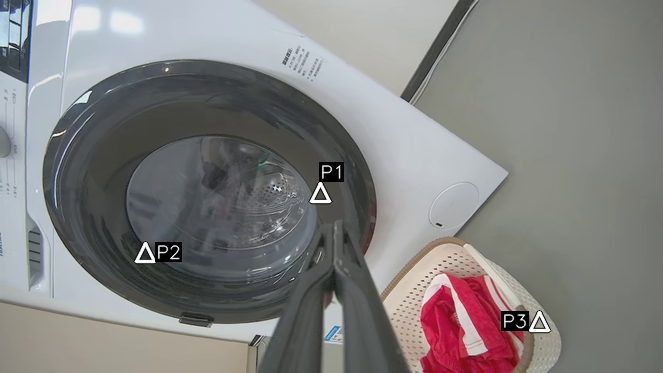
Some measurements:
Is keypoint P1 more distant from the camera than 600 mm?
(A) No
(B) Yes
(A)
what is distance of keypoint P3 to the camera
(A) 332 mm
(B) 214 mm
(A)
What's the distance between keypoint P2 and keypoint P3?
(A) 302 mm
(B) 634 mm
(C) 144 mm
(B)
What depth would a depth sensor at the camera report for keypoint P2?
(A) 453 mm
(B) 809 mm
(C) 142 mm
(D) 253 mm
(A)
